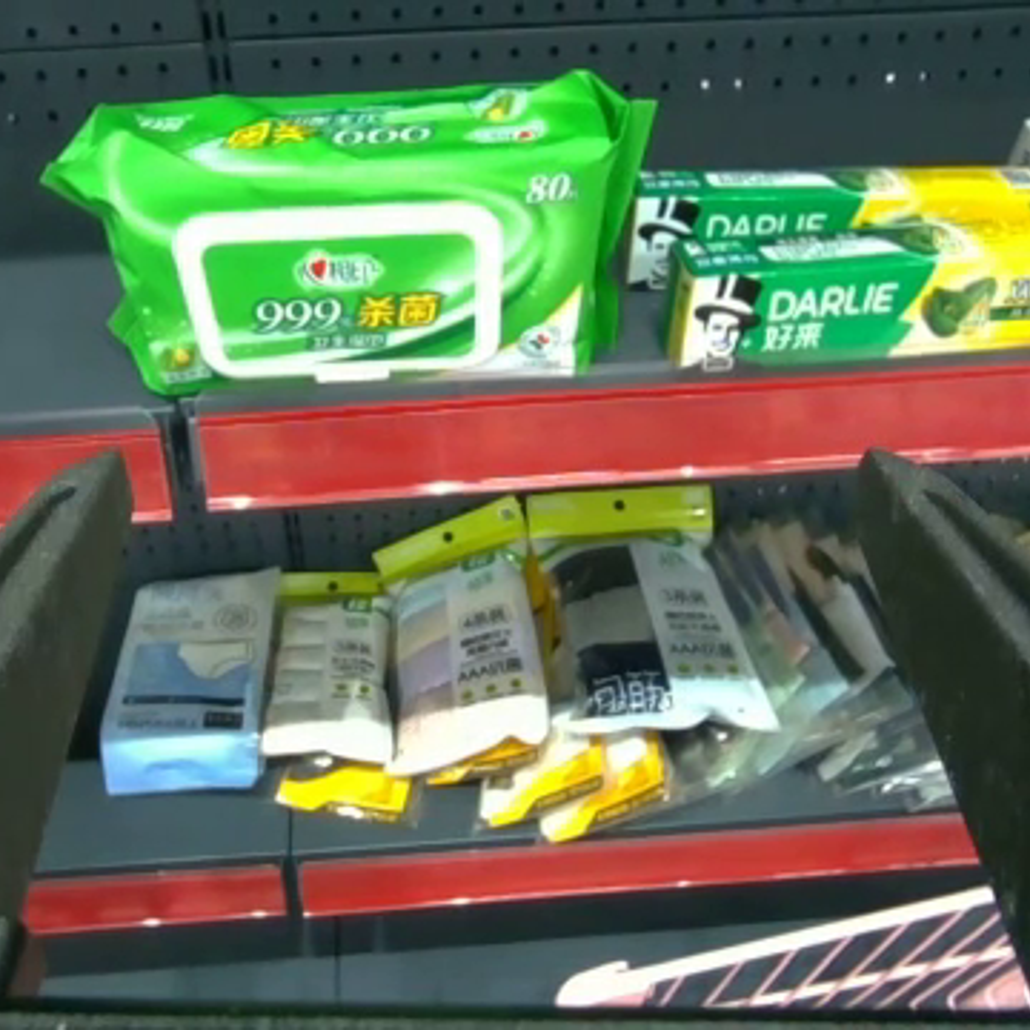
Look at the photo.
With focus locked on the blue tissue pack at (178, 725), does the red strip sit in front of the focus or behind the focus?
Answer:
in front of the focus
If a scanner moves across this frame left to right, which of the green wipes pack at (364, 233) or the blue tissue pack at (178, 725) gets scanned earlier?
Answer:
the blue tissue pack
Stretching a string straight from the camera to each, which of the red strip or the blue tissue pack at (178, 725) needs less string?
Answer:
the red strip
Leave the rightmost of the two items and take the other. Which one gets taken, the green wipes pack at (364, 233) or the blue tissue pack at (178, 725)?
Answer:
the blue tissue pack
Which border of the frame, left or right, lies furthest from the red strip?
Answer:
left
